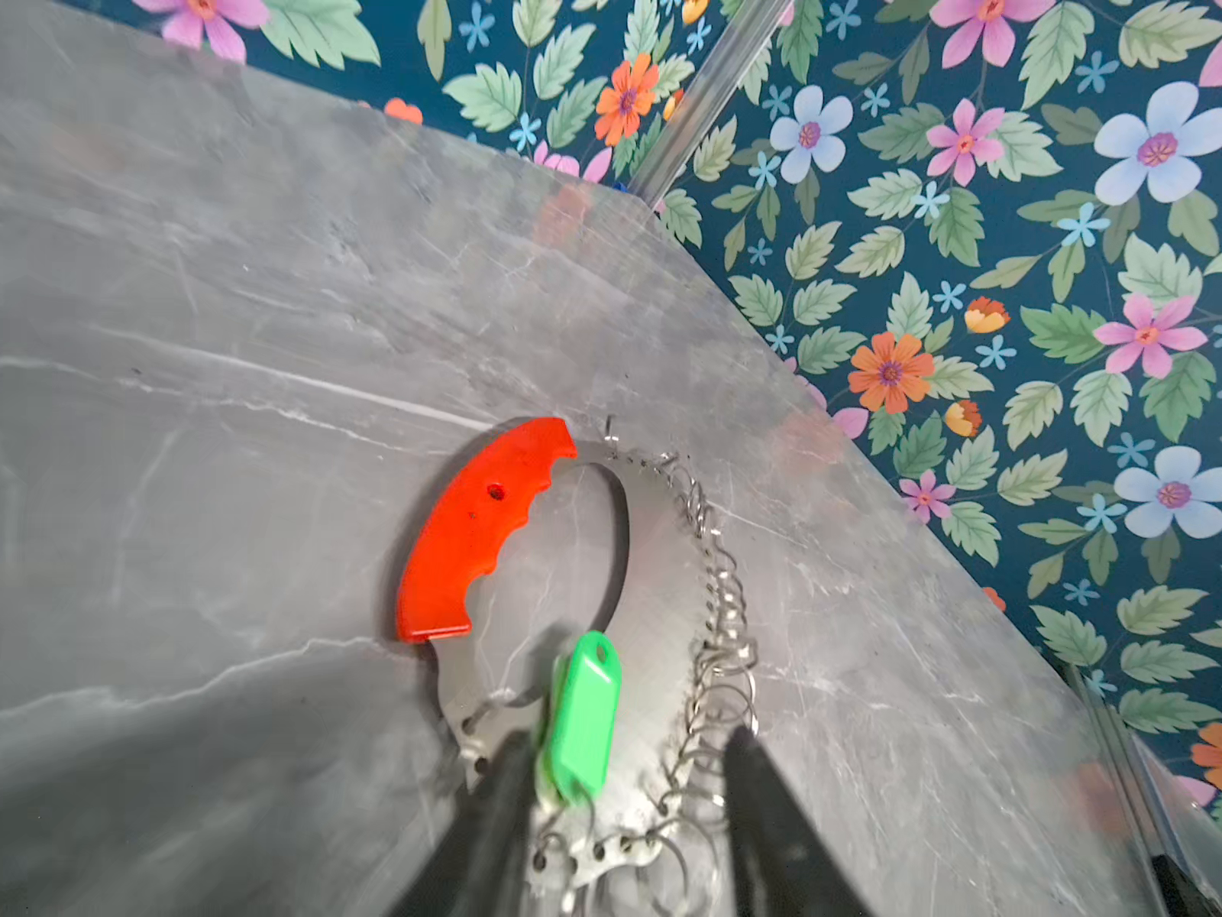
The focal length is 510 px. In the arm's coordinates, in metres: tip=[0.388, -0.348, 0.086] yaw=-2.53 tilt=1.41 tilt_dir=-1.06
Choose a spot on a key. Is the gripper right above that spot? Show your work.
Key: pixel (585, 723)
Going straight down, the gripper lands at: (481, 873)
Offset right in the picture ~ 0.017 m
Offset up in the picture ~ 0.033 m
Picture right, in the arm's axes = (cos(yaw), sin(yaw)) = (cos(-2.53), sin(-2.53)) = (-0.819, -0.574)
Picture up, in the arm's axes = (-sin(yaw), cos(yaw)) = (0.574, -0.819)
Move = offset right * picture right + offset up * picture up = 0.017 * (-0.819, -0.574) + 0.033 * (0.574, -0.819) = (0.005, -0.037) m
Goal = tip + move = (0.388, -0.348) + (0.005, -0.037) = (0.393, -0.385) m
Length of the move = sqrt(0.005**2 + (-0.037)**2) = 0.037 m
Lined up (within 0.02 m)? 0.037 >= 0.02, so no
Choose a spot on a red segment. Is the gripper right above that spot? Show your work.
Red segment: pixel (486, 532)
Going straight down, the gripper lands at: (481, 873)
Offset right in the picture ~ -0.025 m
Offset up in the picture ~ 0.084 m
Picture right, in the arm's axes = (cos(yaw), sin(yaw)) = (cos(-2.53), sin(-2.53)) = (-0.819, -0.574)
Picture up, in the arm's axes = (-sin(yaw), cos(yaw)) = (0.574, -0.819)
Move = offset right * picture right + offset up * picture up = -0.025 * (-0.819, -0.574) + 0.084 * (0.574, -0.819) = (0.069, -0.054) m
Goal = tip + move = (0.388, -0.348) + (0.069, -0.054) = (0.457, -0.402) m
Length of the move = sqrt(0.069**2 + (-0.054)**2) = 0.088 m
Lined up (within 0.02 m)? 0.088 >= 0.02, so no
